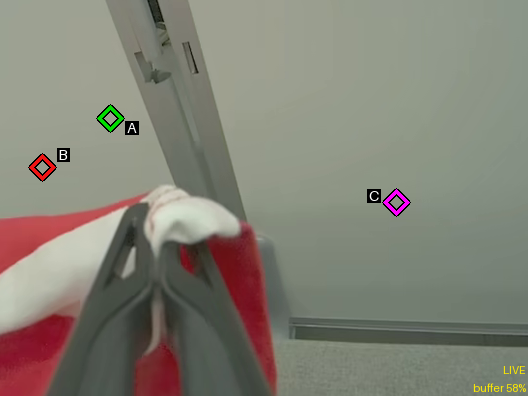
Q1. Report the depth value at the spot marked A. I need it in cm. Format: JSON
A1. {"value_cm": 52.2}

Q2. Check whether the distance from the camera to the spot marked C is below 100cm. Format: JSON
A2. {"value": true}

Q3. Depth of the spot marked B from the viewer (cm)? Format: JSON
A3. {"value_cm": 57.1}

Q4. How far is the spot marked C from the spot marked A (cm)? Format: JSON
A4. {"value_cm": 32.0}

